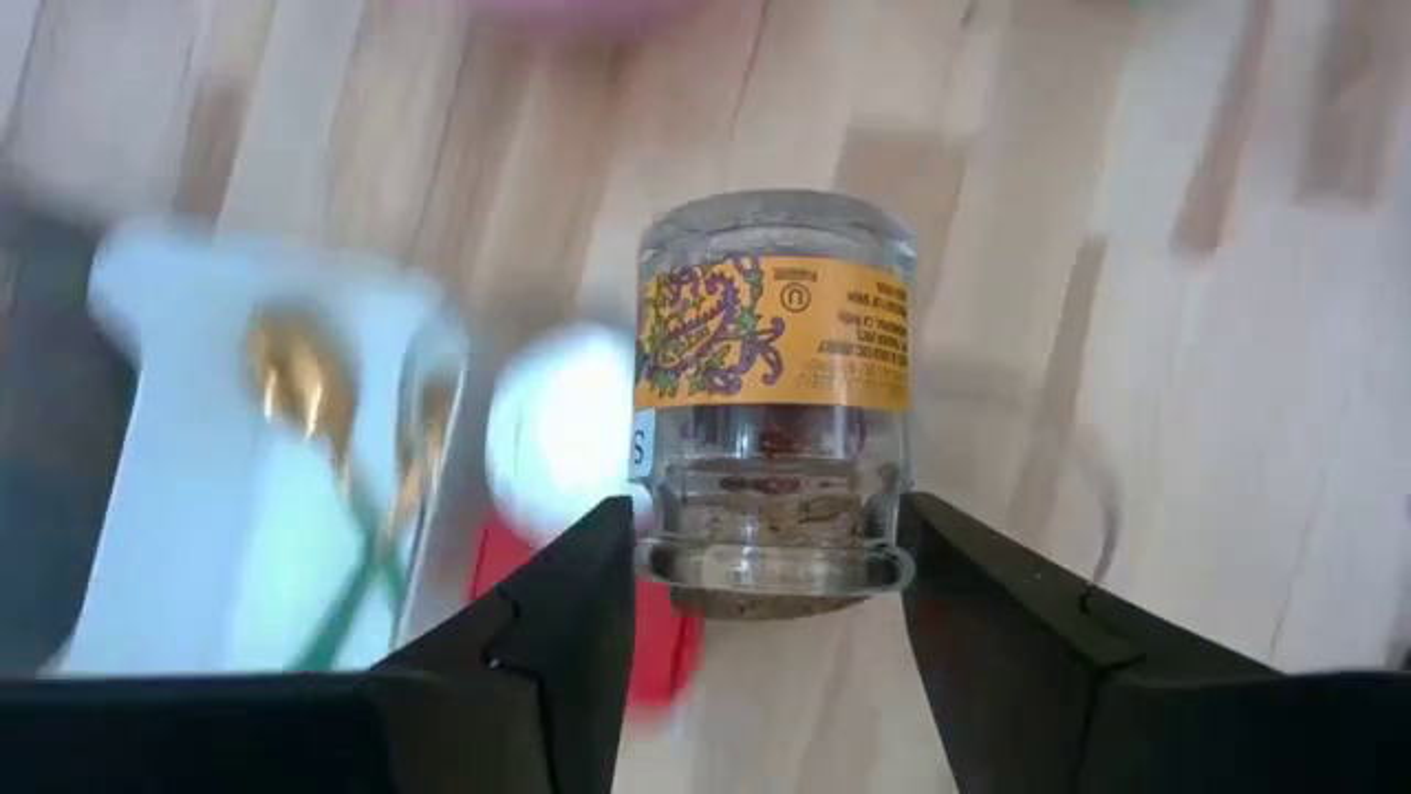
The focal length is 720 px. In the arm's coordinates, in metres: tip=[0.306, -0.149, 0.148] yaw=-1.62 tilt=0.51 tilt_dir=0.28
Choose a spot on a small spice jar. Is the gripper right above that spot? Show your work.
Small spice jar: at (772, 393)
Going straight down, the gripper lands at: (776, 528)
Offset right in the image ≈ 0.002 m
Offset up in the image ≈ 0.017 m
Image right, in the arm's axes = (cos(yaw), sin(yaw)) = (cos(-1.62), sin(-1.62)) = (-0.049, -0.999)
Image up, in the arm's axes = (-sin(yaw), cos(yaw)) = (0.999, -0.049)
Move = offset right × image right + offset up × image up = 0.002 × (-0.049, -0.999) + 0.017 × (0.999, -0.049) = (0.017, -0.003) m
New position = tip + move = (0.306, -0.149) + (0.017, -0.003) = (0.323, -0.152) m
Distance to move = √(0.017² + (-0.003)²) = 0.017 m
Lined up (within 0.02 m)? 0.017 < 0.02, so yes
